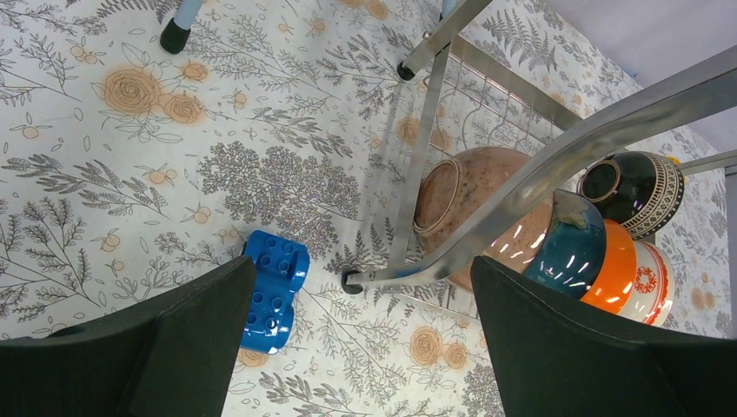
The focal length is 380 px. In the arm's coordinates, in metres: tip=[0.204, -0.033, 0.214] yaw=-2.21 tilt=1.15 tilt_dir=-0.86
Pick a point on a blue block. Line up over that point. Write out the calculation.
Blue block: pixel (280, 255)
Going straight down, the gripper lands at: (271, 279)
Error right in the image ≈ 0.009 m
Error up in the image ≈ 0.020 m
Image right, in the arm's axes = (cos(yaw), sin(yaw)) = (cos(-2.21), sin(-2.21)) = (-0.597, -0.803)
Image up, in the arm's axes = (-sin(yaw), cos(yaw)) = (0.803, -0.597)
Move = error right * image right + error up * image up = 0.009 * (-0.597, -0.803) + 0.020 * (0.803, -0.597) = (0.011, -0.019) m
Goal = tip + move = (0.204, -0.033) + (0.011, -0.019) = (0.215, -0.052) m
Distance to move = sqrt(0.011^2 + (-0.019)^2) = 0.022 m
Lined up before the move (within 0.02 m)? 0.022 >= 0.02, so no
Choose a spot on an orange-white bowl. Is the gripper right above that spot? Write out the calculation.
Orange-white bowl: pixel (607, 294)
Going straight down, the gripper lands at: (271, 279)
Error right in the image ≈ 0.276 m
Error up in the image ≈ -0.012 m
Image right, in the arm's axes = (cos(yaw), sin(yaw)) = (cos(-2.21), sin(-2.21)) = (-0.597, -0.803)
Image up, in the arm's axes = (-sin(yaw), cos(yaw)) = (0.803, -0.597)
Move = error right * image right + error up * image up = 0.276 * (-0.597, -0.803) + (-0.012) * (0.803, -0.597) = (-0.174, -0.214) m
Goal = tip + move = (0.204, -0.033) + (-0.174, -0.214) = (0.030, -0.247) m
Distance to move = sqrt((-0.174)^2 + (-0.214)^2) = 0.276 m
Lined up (within 0.02 m)? 0.276 >= 0.02, so no
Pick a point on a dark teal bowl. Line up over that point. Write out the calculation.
Dark teal bowl: pixel (564, 267)
Going straight down, the gripper lands at: (271, 279)
Error right in the image ≈ 0.211 m
Error up in the image ≈ 0.010 m
Image right, in the arm's axes = (cos(yaw), sin(yaw)) = (cos(-2.21), sin(-2.21)) = (-0.597, -0.803)
Image up, in the arm's axes = (-sin(yaw), cos(yaw)) = (0.803, -0.597)
Move = error right * image right + error up * image up = 0.211 * (-0.597, -0.803) + 0.010 * (0.803, -0.597) = (-0.118, -0.175) m
Goal = tip + move = (0.204, -0.033) + (-0.118, -0.175) = (0.086, -0.208) m
Distance to move = sqrt((-0.118)^2 + (-0.175)^2) = 0.211 m
Lined up before the move (within 0.02 m)? 0.211 >= 0.02, so no
